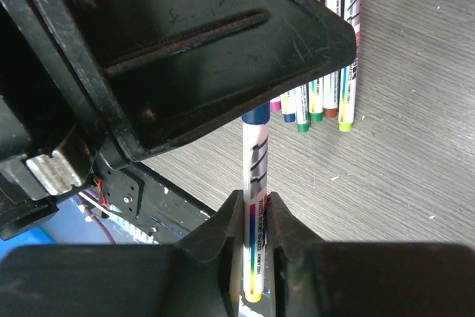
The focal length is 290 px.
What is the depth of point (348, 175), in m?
0.23
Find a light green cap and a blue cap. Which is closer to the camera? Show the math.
Light green cap: pixel (346, 127), depth ≈ 21.0 cm
Blue cap: pixel (256, 118), depth ≈ 11.9 cm
Depths: 11.9 < 21.0
Closer: blue cap
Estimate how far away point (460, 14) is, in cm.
16.3
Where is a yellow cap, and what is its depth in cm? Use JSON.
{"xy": [252, 297], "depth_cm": 13.5}
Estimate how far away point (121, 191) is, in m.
0.37
